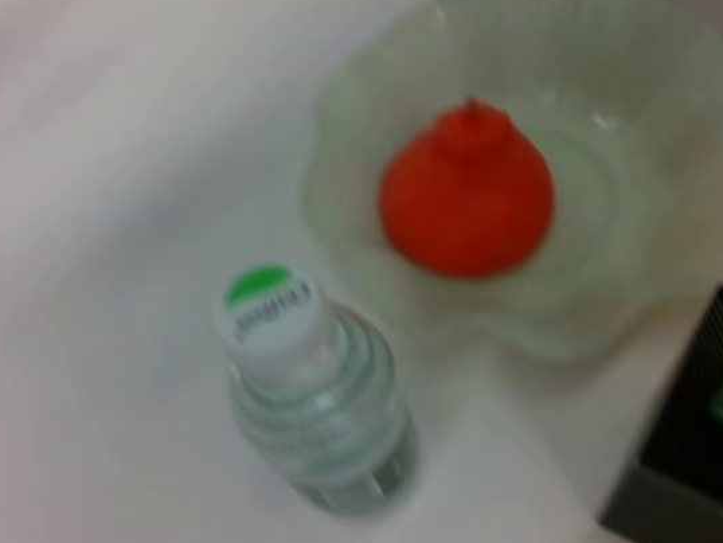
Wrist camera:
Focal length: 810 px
**Question:** Checking: how far is the bottle at (312, 398) from my camera right now?
1. 25.1 cm 2. 78.4 cm 3. 44.4 cm 4. 138.6 cm
**Answer:** 1.

**Question:** Checking: how far is the pen holder at (707, 487) from my camera right now?
1. 38.7 cm 2. 9.9 cm 3. 15.6 cm 4. 24.6 cm
**Answer:** 4.

**Question:** Checking: how far is the surface at (105, 411) from my camera right now?
1. 24.3 cm 2. 40.6 cm 3. 67.9 cm 4. 14.6 cm
**Answer:** 2.

**Question:** Checking: how far is the surface at (554, 161) from my camera right now?
1. 88.9 cm 2. 43.4 cm
**Answer:** 2.

**Question:** Checking: how far is the surface at (360, 207) from my camera right now?
1. 41.2 cm 2. 26.6 cm
**Answer:** 1.

**Question:** Checking: how far is the surface at (488, 508) from my camera right now?
1. 35.5 cm 2. 60.7 cm
**Answer:** 1.

**Question:** Am I right that the surface at (57, 231) is closer to the camera than the surface at (492, 164), or not?
1. Yes 2. No
**Answer:** 2.

